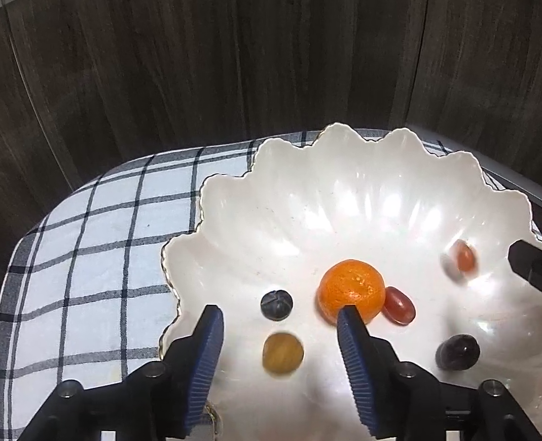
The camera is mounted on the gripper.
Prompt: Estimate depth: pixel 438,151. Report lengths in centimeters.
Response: 34.1cm

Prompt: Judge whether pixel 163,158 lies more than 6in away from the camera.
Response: yes

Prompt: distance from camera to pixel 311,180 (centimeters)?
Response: 25.5cm

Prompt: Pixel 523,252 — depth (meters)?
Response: 0.120m

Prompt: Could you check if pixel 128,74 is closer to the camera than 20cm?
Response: no

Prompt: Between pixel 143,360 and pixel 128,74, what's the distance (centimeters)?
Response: 44.6cm

